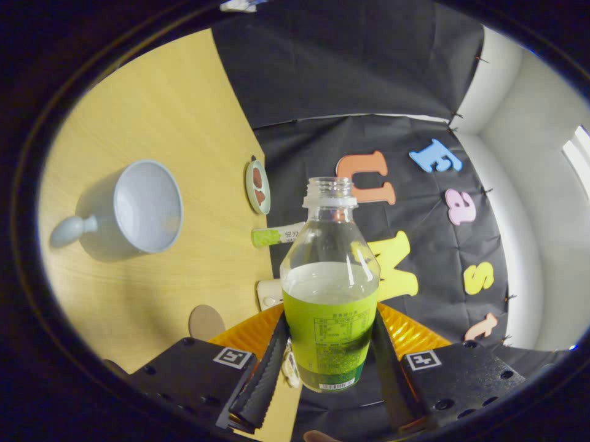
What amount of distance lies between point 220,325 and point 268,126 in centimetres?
114.3

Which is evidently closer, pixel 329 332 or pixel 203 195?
pixel 329 332

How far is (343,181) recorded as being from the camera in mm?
108

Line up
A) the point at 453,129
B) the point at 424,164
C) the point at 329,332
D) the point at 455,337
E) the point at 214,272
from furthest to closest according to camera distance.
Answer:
the point at 453,129 → the point at 424,164 → the point at 455,337 → the point at 214,272 → the point at 329,332

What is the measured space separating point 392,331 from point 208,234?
0.417 meters

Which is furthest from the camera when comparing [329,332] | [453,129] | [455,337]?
[453,129]

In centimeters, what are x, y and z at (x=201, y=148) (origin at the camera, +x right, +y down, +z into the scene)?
(-23.4, -19.6, 40.5)

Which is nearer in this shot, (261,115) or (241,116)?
(241,116)

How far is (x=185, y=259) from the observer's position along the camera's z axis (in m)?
0.306

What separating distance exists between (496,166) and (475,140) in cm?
38.4

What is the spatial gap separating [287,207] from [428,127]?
117.3cm

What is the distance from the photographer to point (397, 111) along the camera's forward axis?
3.170 ft

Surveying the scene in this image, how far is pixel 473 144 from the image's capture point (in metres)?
1.143

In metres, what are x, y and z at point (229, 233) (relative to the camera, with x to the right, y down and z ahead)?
(-0.187, 0.039, 0.538)

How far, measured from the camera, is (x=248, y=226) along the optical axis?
0.689 m

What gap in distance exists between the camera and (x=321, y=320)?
95mm

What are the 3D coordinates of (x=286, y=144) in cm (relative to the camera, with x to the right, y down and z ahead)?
(-6.4, -47.5, 100.5)

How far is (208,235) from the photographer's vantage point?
0.416 m

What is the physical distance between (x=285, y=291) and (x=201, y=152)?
0.441 meters

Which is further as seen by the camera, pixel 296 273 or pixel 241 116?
pixel 241 116

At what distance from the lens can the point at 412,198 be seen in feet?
2.787

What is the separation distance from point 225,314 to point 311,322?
0.378m

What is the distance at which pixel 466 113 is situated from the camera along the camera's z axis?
933 mm
